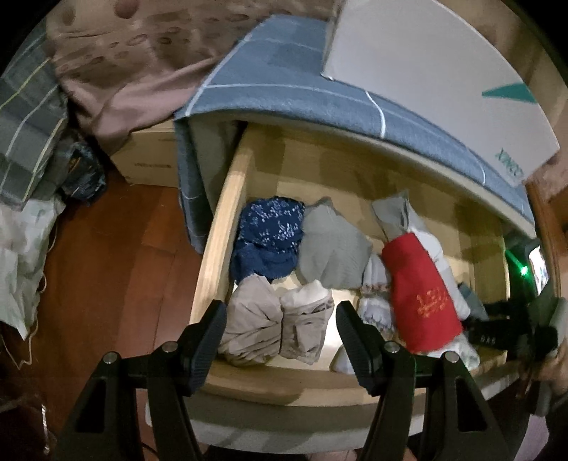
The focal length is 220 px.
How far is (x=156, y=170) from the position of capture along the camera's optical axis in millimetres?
499

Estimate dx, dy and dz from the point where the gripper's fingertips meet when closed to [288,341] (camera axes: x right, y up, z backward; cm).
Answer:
(0.7, -4.4, -3.2)

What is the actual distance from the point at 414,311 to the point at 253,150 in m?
0.209

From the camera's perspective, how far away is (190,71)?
34.9 cm

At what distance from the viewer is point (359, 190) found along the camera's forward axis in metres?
0.276

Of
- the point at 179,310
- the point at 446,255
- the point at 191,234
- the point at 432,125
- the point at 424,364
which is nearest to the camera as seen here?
the point at 424,364

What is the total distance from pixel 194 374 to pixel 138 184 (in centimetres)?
70.2

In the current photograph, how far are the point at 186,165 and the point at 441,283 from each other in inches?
10.00

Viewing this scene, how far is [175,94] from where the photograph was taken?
36.9cm

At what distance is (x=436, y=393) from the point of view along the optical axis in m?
0.047

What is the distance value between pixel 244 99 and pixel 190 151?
0.066 metres

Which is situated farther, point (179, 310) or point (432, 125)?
point (179, 310)

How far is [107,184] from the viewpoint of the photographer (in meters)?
0.558

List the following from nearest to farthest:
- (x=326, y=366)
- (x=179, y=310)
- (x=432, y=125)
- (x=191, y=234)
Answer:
(x=432, y=125), (x=326, y=366), (x=191, y=234), (x=179, y=310)

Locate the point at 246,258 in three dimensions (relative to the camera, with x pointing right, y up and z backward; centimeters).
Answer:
(-2.8, -1.3, -18.3)

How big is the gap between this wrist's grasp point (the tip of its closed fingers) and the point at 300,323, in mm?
44

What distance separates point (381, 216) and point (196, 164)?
0.210 meters

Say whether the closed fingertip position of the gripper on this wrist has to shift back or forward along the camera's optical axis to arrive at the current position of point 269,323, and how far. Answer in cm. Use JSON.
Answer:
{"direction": "forward", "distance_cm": 3.5}

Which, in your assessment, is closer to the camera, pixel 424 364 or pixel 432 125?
pixel 424 364

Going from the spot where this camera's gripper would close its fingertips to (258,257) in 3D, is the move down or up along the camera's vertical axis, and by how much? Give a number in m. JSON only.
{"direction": "up", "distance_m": 0.023}

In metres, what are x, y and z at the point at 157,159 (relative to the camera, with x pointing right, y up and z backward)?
(-0.306, 0.210, -0.454)

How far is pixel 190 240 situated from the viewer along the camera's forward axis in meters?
0.386

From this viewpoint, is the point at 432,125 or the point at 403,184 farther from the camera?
the point at 403,184

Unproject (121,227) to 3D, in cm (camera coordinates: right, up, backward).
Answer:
(-47.4, 4.9, -52.5)

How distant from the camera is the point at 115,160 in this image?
0.449 meters

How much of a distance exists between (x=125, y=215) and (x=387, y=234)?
67.1 centimetres

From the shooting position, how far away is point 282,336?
0.164 meters
